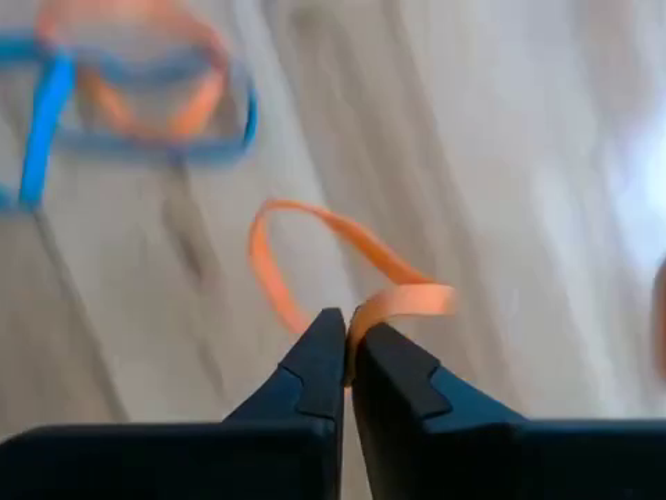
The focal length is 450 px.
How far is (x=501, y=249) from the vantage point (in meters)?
0.186

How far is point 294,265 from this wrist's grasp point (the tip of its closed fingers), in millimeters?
59

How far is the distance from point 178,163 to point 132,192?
1.8 centimetres

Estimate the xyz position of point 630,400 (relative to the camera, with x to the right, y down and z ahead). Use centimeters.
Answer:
(12.7, 6.4, 19.8)

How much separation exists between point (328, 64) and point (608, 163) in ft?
0.425

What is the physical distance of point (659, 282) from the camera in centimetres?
20.5

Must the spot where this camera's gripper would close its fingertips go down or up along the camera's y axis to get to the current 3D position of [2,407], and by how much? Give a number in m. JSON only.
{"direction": "down", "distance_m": 0.032}

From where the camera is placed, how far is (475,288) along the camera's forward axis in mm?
182

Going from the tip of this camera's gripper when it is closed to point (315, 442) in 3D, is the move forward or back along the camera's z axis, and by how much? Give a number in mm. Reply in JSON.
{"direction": "back", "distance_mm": 76}

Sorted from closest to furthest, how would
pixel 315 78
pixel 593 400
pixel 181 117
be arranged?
pixel 181 117 < pixel 315 78 < pixel 593 400

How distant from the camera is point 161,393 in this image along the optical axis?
15.0 cm

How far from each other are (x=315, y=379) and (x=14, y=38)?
0.156m

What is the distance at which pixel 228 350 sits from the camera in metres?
0.156

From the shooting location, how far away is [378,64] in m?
0.176

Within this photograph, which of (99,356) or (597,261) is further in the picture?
(597,261)

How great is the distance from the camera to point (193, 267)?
155mm

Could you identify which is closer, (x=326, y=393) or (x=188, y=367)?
(x=326, y=393)

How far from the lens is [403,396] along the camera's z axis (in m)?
0.065

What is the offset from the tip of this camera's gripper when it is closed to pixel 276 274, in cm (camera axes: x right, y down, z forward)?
(-2.5, -1.0, 5.2)

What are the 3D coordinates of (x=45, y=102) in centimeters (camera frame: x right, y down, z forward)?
(-8.8, -4.5, 13.3)

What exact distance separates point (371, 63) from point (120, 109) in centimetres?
9.4

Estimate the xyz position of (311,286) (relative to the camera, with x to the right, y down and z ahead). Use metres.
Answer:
(-0.008, 0.013, 0.165)

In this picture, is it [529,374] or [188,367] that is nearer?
[188,367]

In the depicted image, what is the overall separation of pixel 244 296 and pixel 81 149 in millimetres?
74

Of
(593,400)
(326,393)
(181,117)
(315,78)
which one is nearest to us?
(326,393)

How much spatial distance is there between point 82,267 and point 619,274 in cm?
21.4

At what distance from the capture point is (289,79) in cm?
16.7
